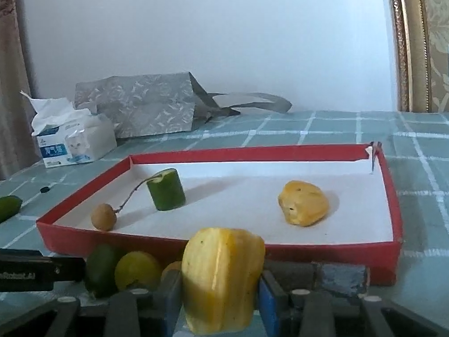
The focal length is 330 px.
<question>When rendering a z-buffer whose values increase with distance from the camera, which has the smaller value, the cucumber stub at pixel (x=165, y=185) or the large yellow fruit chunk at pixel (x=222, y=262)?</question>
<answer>The large yellow fruit chunk.</answer>
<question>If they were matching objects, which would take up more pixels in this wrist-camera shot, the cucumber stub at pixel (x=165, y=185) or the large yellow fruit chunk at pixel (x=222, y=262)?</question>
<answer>The large yellow fruit chunk.</answer>
